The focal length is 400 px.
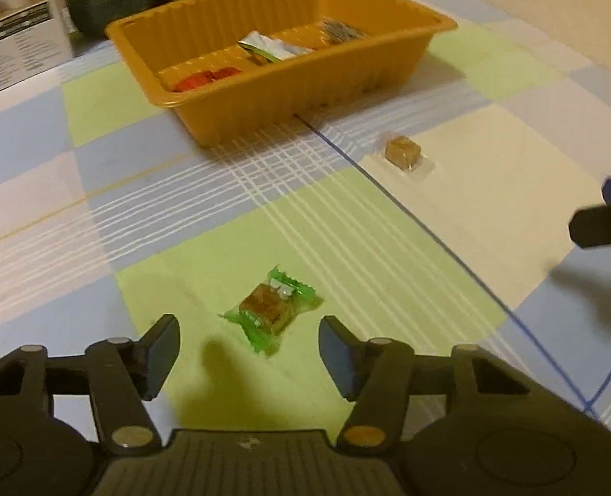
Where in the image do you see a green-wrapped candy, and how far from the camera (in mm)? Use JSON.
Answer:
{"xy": [271, 310], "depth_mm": 190}

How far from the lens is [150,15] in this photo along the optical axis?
328 millimetres

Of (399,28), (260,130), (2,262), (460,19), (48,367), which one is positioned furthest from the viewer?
(460,19)

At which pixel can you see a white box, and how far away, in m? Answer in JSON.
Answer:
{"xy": [10, 8], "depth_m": 0.300}

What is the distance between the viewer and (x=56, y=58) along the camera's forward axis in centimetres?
38.4

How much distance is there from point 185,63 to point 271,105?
166mm

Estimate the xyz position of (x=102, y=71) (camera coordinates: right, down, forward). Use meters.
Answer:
(-0.223, -0.198, 0.371)

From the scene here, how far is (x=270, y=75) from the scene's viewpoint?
23.8 cm

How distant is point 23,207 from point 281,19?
34.0 centimetres

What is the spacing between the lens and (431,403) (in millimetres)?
173

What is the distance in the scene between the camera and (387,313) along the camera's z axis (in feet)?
0.67

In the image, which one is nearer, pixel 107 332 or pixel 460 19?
pixel 107 332

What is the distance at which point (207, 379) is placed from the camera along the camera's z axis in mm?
180

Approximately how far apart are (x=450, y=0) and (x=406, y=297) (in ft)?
1.79

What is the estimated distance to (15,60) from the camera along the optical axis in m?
0.35

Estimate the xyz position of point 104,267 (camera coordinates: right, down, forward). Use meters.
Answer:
(-0.120, 0.013, 0.216)

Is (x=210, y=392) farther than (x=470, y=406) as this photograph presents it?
Yes

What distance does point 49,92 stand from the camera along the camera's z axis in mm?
349

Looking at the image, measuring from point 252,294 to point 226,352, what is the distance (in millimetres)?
32

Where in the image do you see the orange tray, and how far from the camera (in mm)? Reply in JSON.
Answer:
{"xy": [207, 26], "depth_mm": 365}
